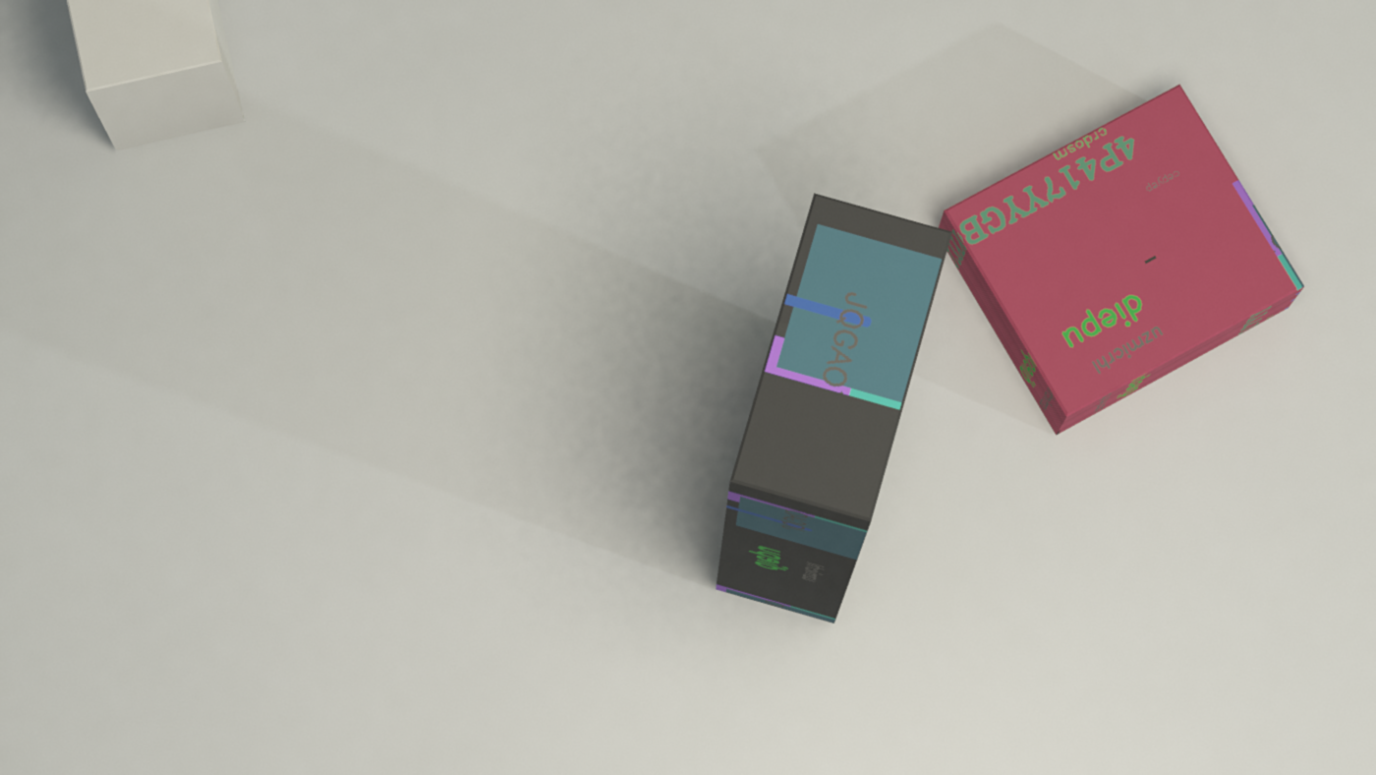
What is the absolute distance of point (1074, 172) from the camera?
104.9 cm

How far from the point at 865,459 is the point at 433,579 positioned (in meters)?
0.213

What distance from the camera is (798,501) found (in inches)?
34.56

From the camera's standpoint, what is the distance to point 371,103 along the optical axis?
1081 millimetres

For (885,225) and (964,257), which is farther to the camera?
(964,257)

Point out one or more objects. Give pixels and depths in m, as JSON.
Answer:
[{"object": "box", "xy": [1118, 259], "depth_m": 1.042}]

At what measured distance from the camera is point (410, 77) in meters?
1.083

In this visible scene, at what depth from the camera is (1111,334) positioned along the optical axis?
3.401 feet

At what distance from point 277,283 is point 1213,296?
0.301m

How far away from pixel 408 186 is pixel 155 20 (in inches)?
4.07

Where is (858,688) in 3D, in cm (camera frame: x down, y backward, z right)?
(9.5, -103.9, 5.4)

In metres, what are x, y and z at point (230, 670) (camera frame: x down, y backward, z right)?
(0.089, -1.037, -0.145)

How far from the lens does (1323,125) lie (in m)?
1.084

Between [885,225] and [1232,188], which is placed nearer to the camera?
[885,225]

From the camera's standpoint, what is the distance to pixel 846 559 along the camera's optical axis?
0.935 metres

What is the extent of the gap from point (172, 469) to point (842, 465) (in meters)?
0.269

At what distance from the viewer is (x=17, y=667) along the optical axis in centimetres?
103.6
